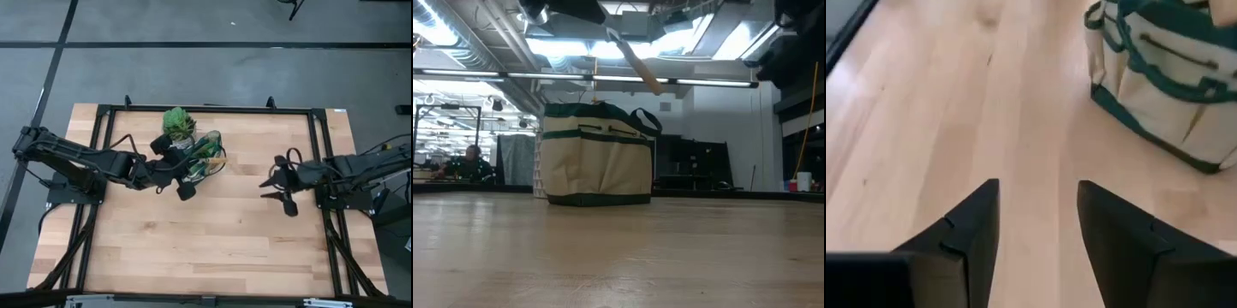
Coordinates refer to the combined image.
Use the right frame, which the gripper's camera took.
gripper to the bag near (1188, 90) move?? left right up down fwd back
No need to be exact. Don't use digits.
Right by five inches, then up by one inch, then forward by six inches
